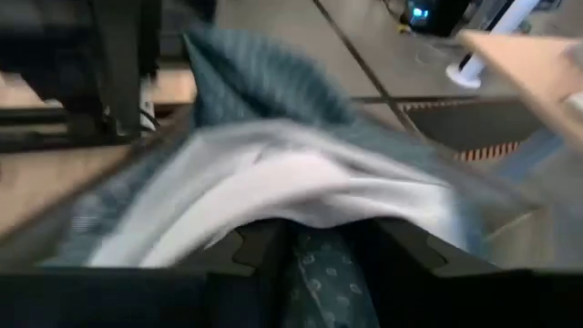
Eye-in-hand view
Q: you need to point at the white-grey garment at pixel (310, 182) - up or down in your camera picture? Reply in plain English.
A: It has to go up to point at the white-grey garment at pixel (310, 182).
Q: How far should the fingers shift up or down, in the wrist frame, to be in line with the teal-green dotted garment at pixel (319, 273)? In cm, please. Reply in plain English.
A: 1.0 centimetres down.
